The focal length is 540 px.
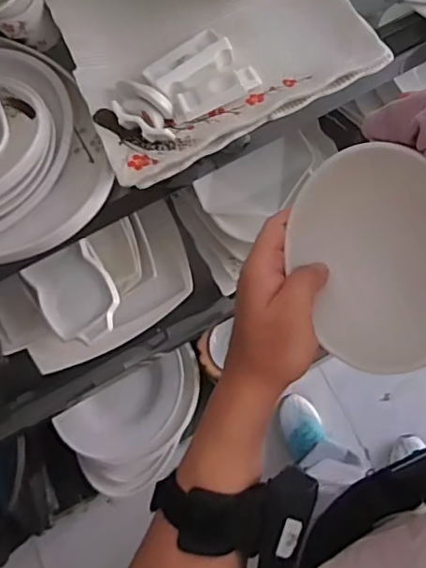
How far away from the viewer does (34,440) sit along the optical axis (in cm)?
148.4

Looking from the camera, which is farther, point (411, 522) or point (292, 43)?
point (292, 43)

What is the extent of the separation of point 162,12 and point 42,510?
122.4 cm

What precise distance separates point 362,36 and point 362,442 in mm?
1157

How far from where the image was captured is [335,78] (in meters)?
0.57

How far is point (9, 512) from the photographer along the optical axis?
1490 millimetres

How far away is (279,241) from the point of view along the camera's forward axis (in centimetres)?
40.5

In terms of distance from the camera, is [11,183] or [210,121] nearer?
[210,121]

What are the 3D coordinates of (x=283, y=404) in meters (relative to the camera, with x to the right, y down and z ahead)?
(0.199, 0.294, 1.487)

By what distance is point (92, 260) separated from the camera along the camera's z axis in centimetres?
91.1

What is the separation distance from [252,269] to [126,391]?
3.359ft

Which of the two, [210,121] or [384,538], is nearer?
[384,538]

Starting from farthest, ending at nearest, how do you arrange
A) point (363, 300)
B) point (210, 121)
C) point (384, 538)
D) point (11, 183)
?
point (11, 183) > point (210, 121) > point (363, 300) > point (384, 538)

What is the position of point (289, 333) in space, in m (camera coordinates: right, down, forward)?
(0.055, 0.030, 0.382)

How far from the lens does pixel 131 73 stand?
64.0cm

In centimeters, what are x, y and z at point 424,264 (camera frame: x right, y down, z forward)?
(16.2, -1.5, 39.6)

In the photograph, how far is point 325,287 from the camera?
0.41 metres

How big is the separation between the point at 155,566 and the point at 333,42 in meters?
0.52

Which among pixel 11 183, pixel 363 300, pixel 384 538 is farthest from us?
pixel 11 183

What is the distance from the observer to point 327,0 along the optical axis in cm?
59.0

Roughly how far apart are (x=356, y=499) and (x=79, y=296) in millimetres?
536

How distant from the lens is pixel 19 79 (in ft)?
2.18

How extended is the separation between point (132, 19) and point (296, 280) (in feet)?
1.53
